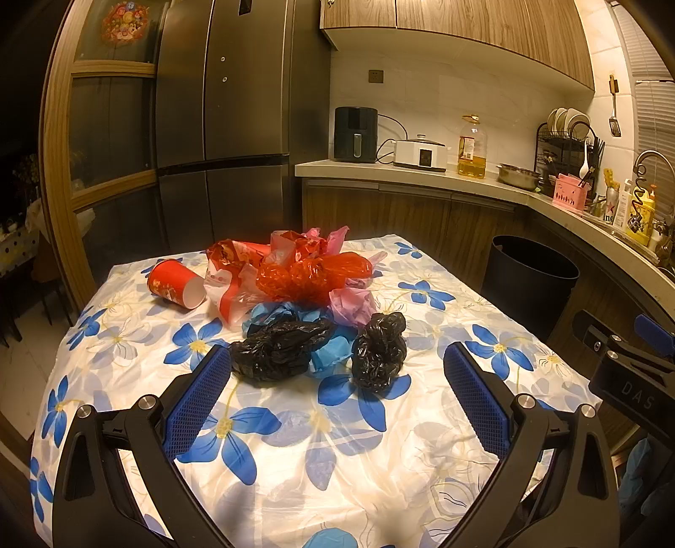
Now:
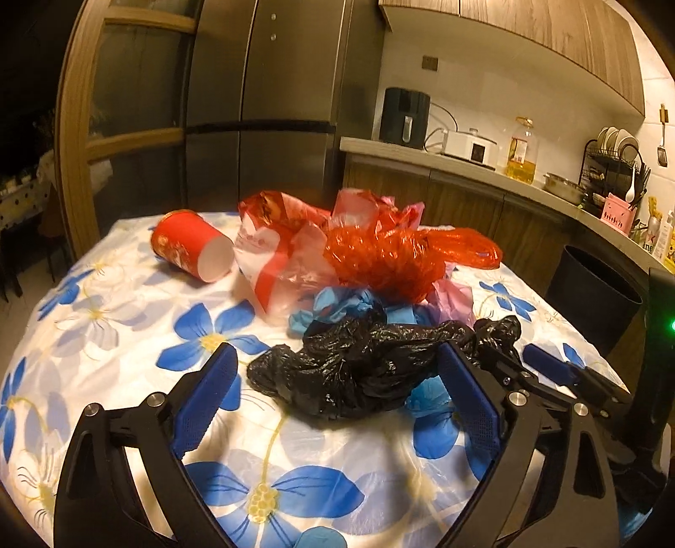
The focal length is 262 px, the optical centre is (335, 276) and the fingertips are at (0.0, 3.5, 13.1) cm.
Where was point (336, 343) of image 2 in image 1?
[262, 335]
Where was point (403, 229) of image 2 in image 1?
[309, 258]
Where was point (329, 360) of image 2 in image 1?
[257, 345]
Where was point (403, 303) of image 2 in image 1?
[313, 308]
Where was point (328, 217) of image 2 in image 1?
[266, 253]
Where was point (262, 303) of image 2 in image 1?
[225, 318]
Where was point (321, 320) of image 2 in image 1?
[257, 323]
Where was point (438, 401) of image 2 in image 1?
[328, 368]
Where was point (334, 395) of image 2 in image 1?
[260, 364]
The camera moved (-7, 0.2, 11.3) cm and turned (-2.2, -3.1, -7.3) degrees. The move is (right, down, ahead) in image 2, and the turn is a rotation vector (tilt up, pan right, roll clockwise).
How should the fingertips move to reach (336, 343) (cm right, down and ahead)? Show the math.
In image 1: (262, 335)
Lens distortion: too large to triangulate
Depth by eye ≈ 14.6 cm
Right of the camera = (x - centre x) * depth / focal length = (336 - 335) * 14.6 / 262 = 0.1 cm
Down from the camera = (y - centre y) * depth / focal length = (343 - 276) * 14.6 / 262 = 3.7 cm
From the fingertips = (right, down, depth) - fingertips = (0.1, 3.7, 14.6) - (0.0, 3.5, 13.1) = (0.1, 0.2, 1.5) cm
Between the fingers? maybe
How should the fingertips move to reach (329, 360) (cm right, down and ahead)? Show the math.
In image 1: (257, 345)
Lens distortion: too large to triangulate
Depth by eye ≈ 13.9 cm
Right of the camera = (x - centre x) * depth / focal length = (329 - 335) * 13.9 / 262 = -0.3 cm
Down from the camera = (y - centre y) * depth / focal length = (360 - 276) * 13.9 / 262 = 4.5 cm
From the fingertips = (right, down, depth) - fingertips = (-0.3, 4.5, 13.9) - (0.0, 3.5, 13.1) = (-0.3, 1.0, 0.8) cm
Between the fingers? maybe
